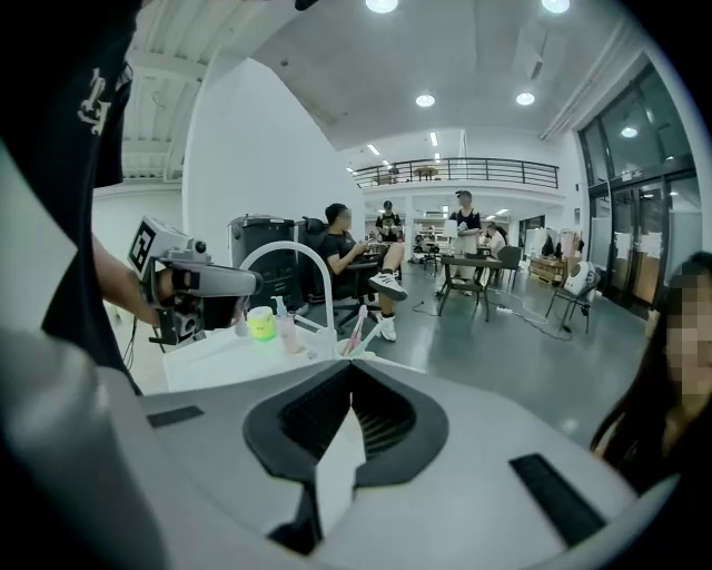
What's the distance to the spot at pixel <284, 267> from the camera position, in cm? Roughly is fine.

149

